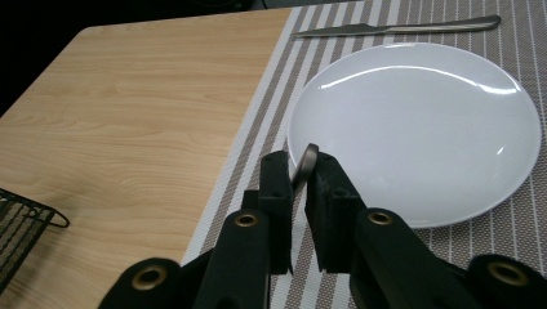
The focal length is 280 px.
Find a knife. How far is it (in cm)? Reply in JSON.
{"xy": [485, 22], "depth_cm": 29.5}
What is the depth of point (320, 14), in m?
0.391
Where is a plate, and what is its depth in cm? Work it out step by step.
Pixel: (418, 112)
Endpoints: (324, 71), (518, 187)
Span in the image = sqrt((518 - 324)**2 + (187 - 71)**2) = 226 px
True span ~ 19.7 cm
Depth = focal length * true span / span in the image = 280 * 19.7 / 226 = 24.4 cm
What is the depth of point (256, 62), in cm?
37.7
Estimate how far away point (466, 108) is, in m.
0.252
